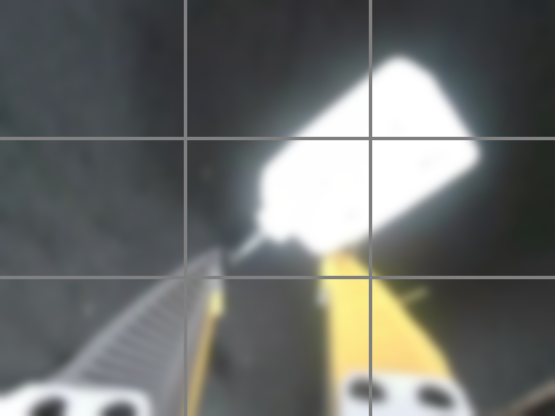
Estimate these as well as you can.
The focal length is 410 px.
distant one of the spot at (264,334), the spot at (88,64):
spot at (264,334)
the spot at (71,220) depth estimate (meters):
0.13
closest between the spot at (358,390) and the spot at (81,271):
spot at (358,390)
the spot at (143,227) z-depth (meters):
0.13
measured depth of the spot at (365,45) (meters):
0.11
